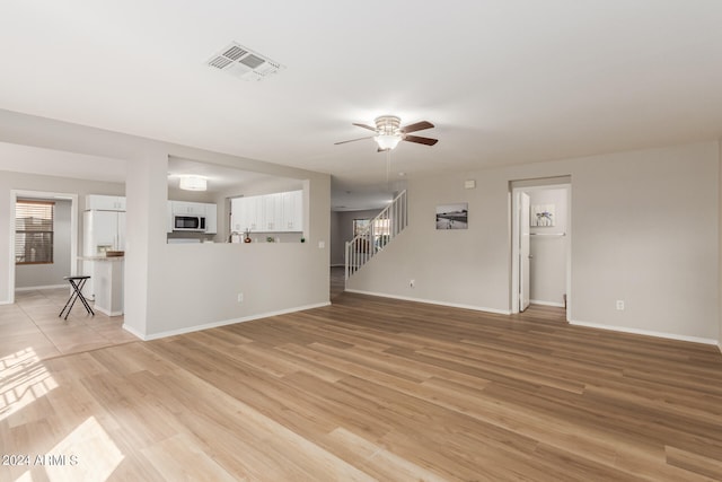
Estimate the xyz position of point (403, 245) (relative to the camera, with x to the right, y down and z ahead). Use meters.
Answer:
(0.89, 0.09, 7.46)

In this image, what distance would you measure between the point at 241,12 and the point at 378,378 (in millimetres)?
2945

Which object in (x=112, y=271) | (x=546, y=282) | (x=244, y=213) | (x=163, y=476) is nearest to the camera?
(x=163, y=476)

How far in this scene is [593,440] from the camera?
7.42 ft

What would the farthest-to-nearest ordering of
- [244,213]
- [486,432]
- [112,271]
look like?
[244,213] → [112,271] → [486,432]

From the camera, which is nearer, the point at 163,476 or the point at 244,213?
the point at 163,476

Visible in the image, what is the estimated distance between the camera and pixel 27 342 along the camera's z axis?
4238 millimetres

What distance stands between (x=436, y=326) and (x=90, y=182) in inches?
305

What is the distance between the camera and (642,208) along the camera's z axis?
15.7ft

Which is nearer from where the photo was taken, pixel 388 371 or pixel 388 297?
pixel 388 371

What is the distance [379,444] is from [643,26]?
114 inches

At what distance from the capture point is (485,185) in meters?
6.24

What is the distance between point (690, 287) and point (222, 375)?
5.63 metres

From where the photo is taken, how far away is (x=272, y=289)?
583 cm

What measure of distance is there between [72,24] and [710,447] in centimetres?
456

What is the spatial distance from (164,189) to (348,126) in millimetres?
2530

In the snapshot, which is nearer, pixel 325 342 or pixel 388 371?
pixel 388 371

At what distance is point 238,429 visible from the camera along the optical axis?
7.77ft

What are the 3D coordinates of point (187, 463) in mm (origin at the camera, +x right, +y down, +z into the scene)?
(-980, 1258, 2008)

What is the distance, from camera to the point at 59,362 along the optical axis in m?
3.57

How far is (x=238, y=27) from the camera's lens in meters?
2.04

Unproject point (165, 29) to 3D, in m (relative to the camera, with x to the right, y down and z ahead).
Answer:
(-1.14, -1.23, 2.06)

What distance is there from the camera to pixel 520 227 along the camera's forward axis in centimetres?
622
